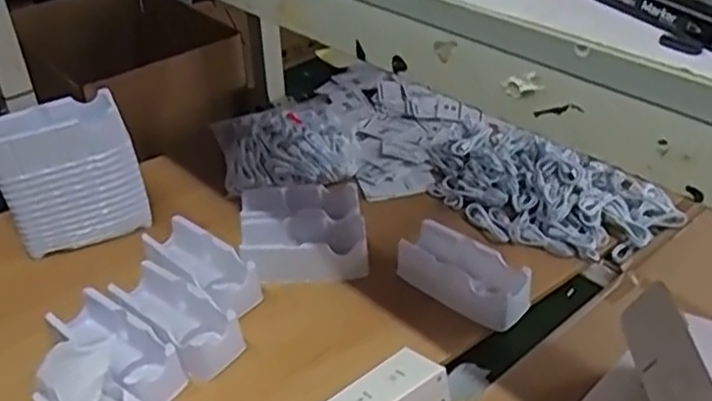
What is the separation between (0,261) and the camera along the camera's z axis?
0.940 m

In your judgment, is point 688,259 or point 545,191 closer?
point 688,259

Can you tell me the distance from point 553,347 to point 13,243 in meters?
0.705

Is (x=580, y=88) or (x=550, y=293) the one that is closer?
(x=580, y=88)

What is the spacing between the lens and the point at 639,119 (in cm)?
33.0

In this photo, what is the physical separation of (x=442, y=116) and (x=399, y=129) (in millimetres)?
94

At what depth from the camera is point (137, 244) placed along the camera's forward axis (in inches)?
38.86

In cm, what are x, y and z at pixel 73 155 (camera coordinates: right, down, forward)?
(-35.0, -5.6, 88.4)

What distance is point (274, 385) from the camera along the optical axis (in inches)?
29.78

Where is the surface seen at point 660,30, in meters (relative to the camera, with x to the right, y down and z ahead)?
(0.144, -0.081, 0.337)

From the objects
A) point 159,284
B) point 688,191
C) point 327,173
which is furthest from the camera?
point 327,173

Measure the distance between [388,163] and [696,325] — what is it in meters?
0.558

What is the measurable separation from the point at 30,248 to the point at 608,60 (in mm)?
826

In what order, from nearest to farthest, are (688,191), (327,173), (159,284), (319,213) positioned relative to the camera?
1. (688,191)
2. (159,284)
3. (319,213)
4. (327,173)

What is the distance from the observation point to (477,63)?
391mm

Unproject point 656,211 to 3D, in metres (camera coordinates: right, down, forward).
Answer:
(0.419, 0.016, 0.993)

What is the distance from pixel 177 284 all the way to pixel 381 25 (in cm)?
50.6

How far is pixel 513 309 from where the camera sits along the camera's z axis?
0.833m

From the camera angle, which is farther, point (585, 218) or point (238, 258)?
point (585, 218)

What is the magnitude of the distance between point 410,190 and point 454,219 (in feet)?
0.324

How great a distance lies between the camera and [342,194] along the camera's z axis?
999mm

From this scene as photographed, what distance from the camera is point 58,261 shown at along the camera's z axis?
95.3 centimetres

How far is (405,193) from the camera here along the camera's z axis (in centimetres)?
107.9
